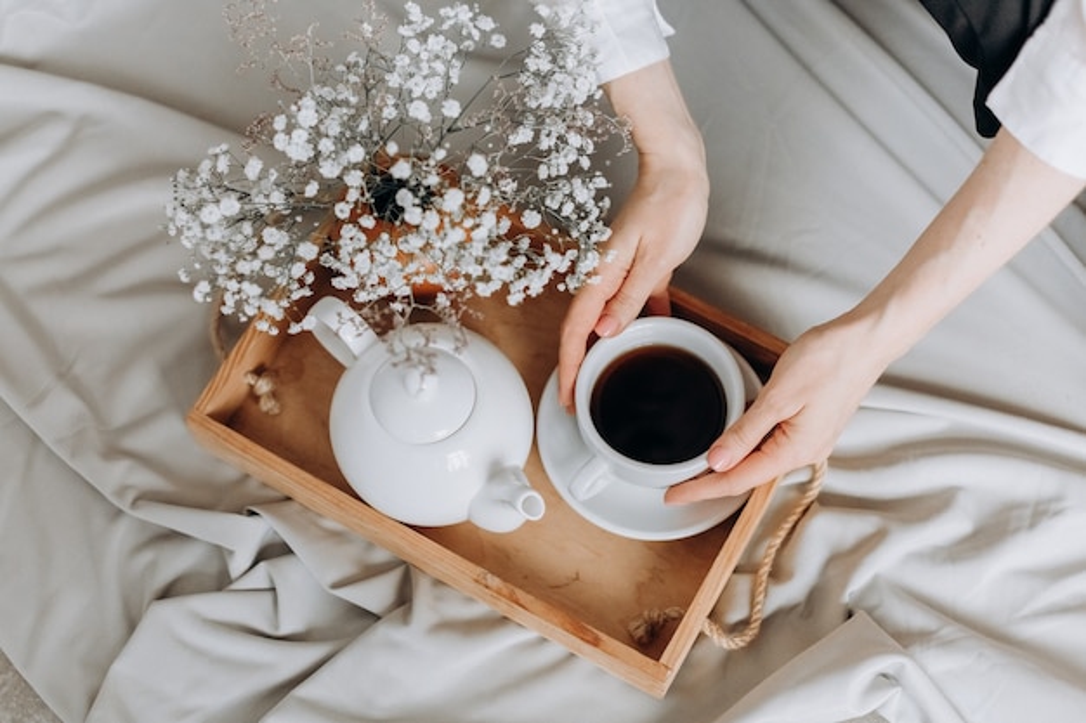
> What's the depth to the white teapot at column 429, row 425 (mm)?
963
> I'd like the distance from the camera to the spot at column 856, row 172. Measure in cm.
122.4
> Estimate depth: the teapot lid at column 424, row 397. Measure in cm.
95.2
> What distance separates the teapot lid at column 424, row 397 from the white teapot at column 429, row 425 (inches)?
0.8
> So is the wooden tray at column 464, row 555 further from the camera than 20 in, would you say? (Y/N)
Y.
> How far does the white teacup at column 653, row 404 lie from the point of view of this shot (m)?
1.038
